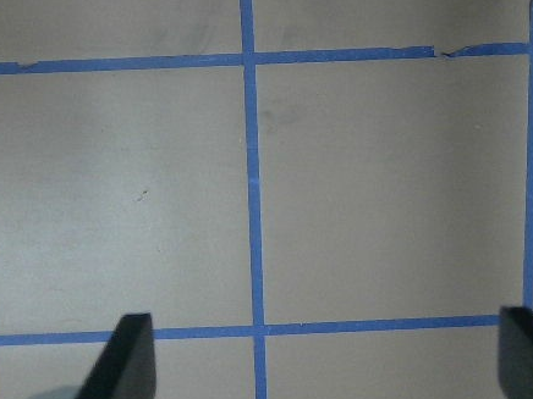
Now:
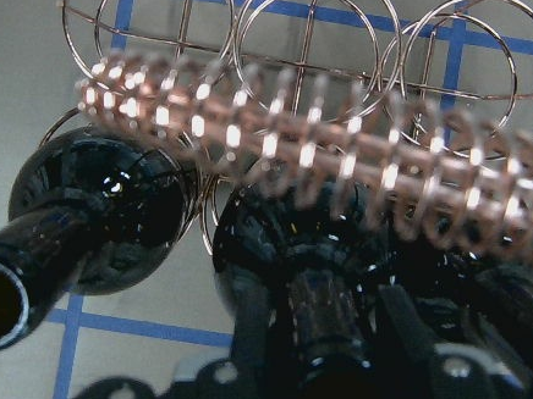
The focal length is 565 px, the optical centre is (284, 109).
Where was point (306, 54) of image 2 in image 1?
out of view
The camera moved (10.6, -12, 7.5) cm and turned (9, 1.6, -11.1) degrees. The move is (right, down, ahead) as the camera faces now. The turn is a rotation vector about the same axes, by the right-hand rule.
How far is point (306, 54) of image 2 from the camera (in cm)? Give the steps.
Same point in image 1: out of view, so can't triangulate
Depth: about 39.7 cm
